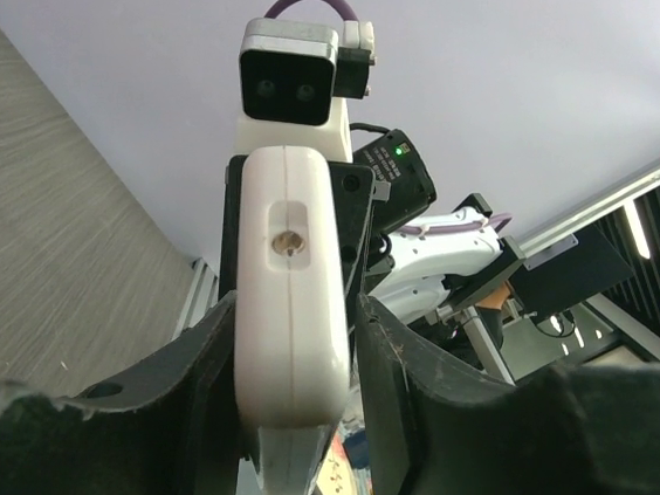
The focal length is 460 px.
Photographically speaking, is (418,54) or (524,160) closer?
(418,54)

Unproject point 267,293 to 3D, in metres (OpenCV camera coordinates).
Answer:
(-0.012, 0.009, 0.086)

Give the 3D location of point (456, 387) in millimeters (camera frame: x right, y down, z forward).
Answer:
(19, 21, 68)

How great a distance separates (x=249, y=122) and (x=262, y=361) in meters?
0.170

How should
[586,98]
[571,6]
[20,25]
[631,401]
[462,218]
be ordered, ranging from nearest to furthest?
[631,401] → [462,218] → [20,25] → [571,6] → [586,98]

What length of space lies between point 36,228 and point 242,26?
1.326 ft

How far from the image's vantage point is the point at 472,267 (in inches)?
19.21

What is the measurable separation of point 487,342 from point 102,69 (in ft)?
3.042

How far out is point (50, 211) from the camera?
0.483 metres

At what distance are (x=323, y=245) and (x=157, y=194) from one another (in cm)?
69.9

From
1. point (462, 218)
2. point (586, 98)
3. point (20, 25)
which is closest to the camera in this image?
point (462, 218)

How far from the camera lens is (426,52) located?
70.0 cm

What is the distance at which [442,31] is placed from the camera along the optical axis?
692 mm

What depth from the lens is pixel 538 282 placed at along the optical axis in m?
0.982

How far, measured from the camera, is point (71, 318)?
0.427 metres

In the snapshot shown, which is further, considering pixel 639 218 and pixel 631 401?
pixel 639 218

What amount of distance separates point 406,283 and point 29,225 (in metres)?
0.393

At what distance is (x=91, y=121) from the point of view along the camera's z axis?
0.670 meters

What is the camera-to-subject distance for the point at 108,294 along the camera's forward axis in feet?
1.643

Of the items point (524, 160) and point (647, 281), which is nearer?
point (524, 160)

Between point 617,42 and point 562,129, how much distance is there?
0.481ft

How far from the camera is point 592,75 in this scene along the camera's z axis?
2.433 feet

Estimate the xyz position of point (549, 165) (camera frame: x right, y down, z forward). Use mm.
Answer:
(374, -140, 793)
